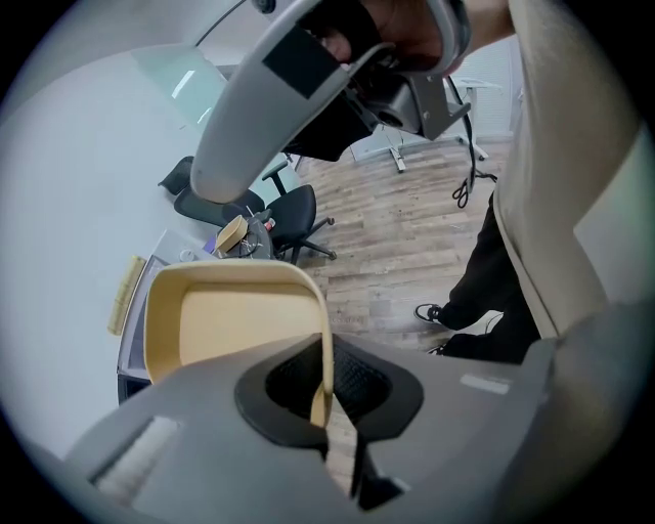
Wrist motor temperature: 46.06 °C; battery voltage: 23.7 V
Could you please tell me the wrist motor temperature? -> The wrist motor temperature is 46.06 °C.
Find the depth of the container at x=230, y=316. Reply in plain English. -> Around 5.1 in.
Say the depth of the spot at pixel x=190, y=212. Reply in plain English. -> The camera is 28.2 in from the spot at pixel x=190, y=212.
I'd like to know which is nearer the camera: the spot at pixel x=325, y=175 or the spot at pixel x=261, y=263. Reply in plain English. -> The closer one is the spot at pixel x=261, y=263.
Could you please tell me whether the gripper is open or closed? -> Closed on a container's rim
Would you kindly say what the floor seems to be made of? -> The floor seems to be made of wood or wood-look planks.
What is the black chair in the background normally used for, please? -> Sitting on
